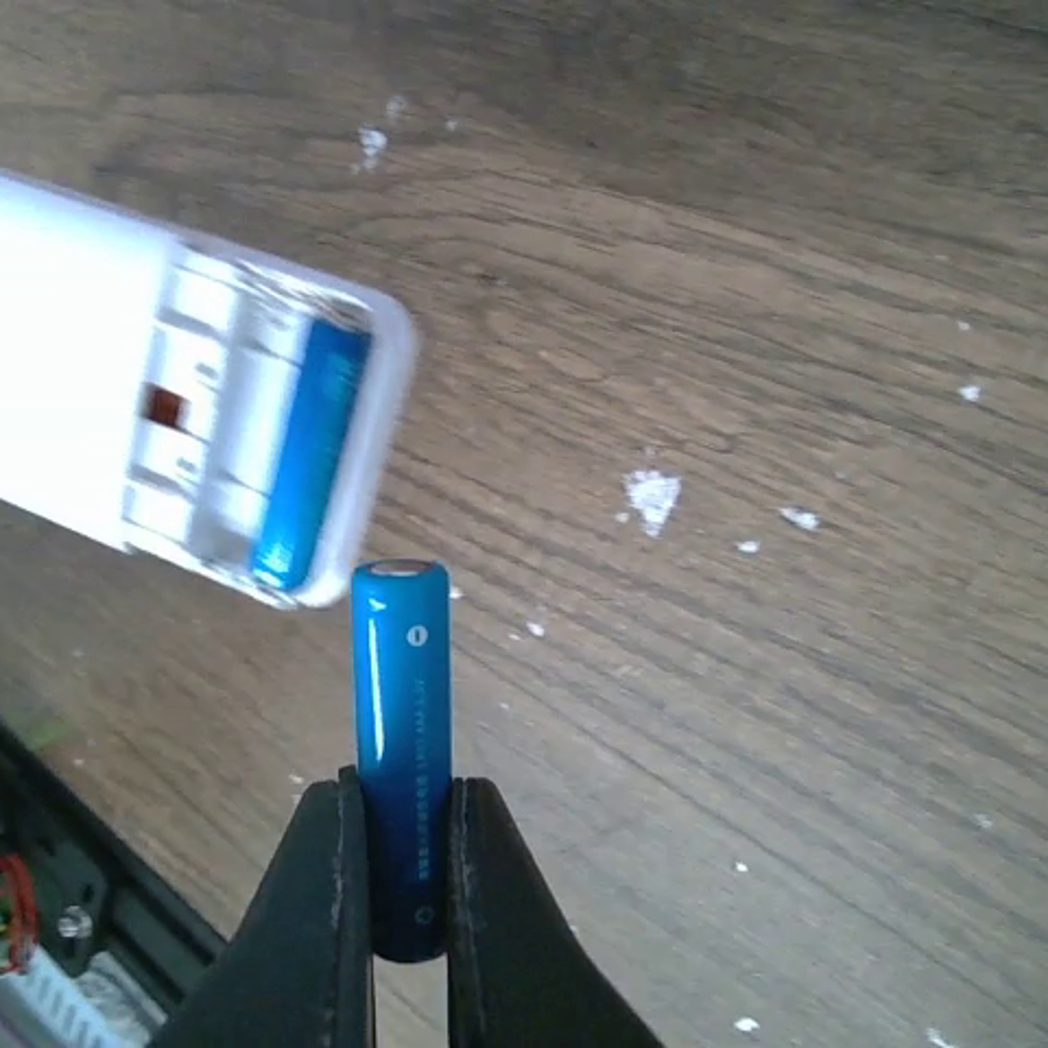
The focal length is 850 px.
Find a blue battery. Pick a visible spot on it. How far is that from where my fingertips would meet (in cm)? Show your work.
Where the fingertips would meet: at (446, 831), depth ≈ 9.5 cm
Blue battery: at (400, 599), depth ≈ 8.4 cm
Forward = object depth - fingertip depth = 8.4 - 9.5 = -1.1 cm
Right of the fingertips ≈ -0.5 cm
Down from the fingertips ≈ -2.7 cm
Distance = sqrt(forward^2 + right^2 + down^2) = sqrt((-1.1)^2 + (-0.5)^2 + (-2.7)^2) = 3.0 cm
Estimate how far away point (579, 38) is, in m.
0.264
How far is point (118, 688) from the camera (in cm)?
39.5
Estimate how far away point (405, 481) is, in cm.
30.7
